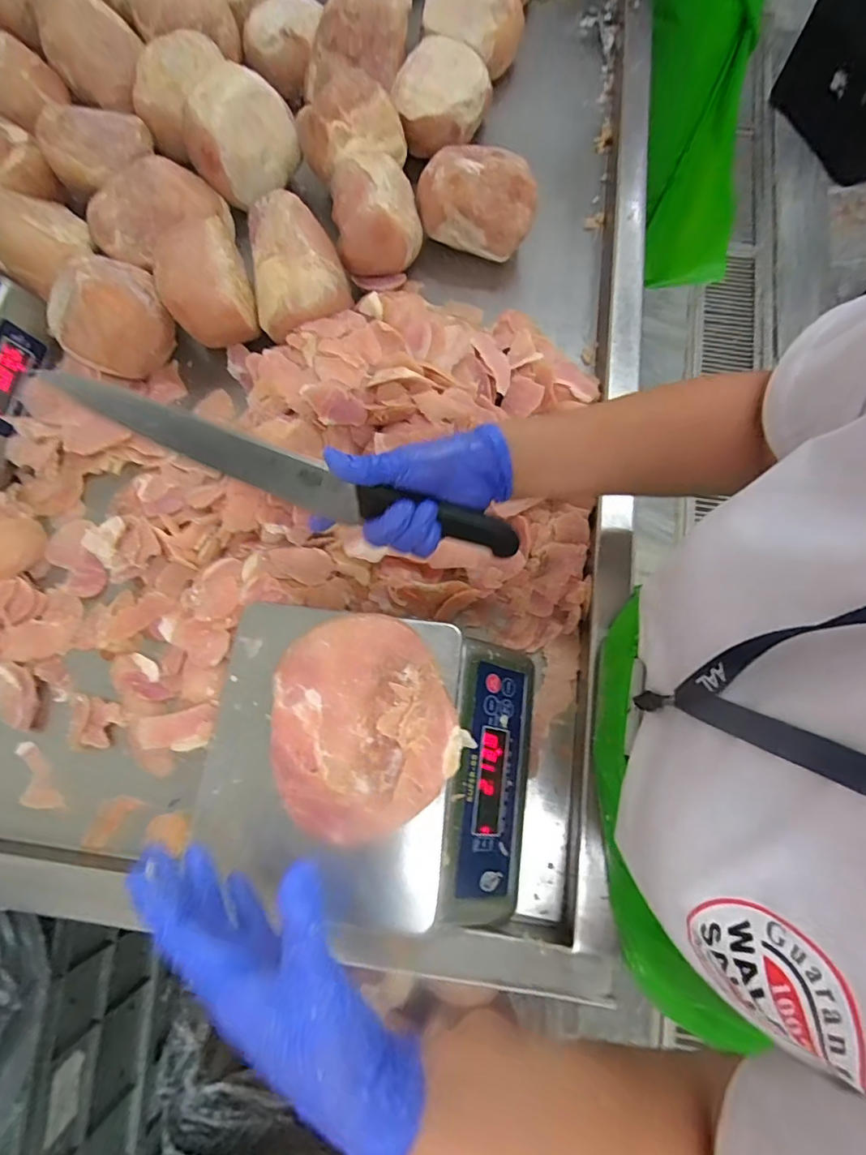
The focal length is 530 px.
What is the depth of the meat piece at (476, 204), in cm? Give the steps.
Edges: (416, 204), (537, 204)
Actual size across the view ~ 14.3 cm
Apparent size = 537 - 416 = 121 px
Distance from the camera = focal length * actual size / apparent size = 530 * 14.3 / 121 = 62.6 cm
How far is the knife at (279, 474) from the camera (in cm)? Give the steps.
Edges: (42, 377), (519, 544)
Actual size across the view ~ 38.7 cm
Apparent size = sqrt((519 - 42)**2 + (544 - 377)**2) = 505 px
Distance from the camera = focal length * actual size / apparent size = 530 * 38.7 / 505 = 40.6 cm
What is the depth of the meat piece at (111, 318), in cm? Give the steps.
Edges: (46, 321), (173, 322)
Actual size across the view ~ 13.9 cm
Apparent size = sqrt((173 - 46)**2 + (322 - 321)**2) = 127 px
Distance from the camera = focal length * actual size / apparent size = 530 * 13.9 / 127 = 58.0 cm
